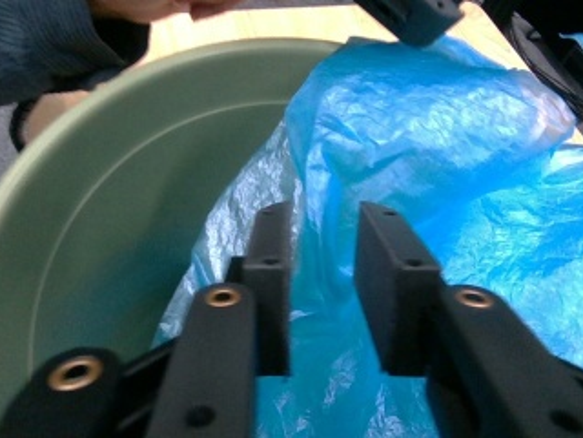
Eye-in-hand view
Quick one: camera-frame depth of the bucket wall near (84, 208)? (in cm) I'd say 15.7 centimeters.
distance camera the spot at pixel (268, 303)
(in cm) About 7.5 centimeters from the camera.
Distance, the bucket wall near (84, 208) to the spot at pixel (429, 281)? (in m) Approximately 0.137 meters.
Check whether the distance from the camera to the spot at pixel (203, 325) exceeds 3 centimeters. Yep.
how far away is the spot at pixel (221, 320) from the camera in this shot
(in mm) It's roughly 64 millimeters from the lens.
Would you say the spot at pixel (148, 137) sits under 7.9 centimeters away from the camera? Nope.
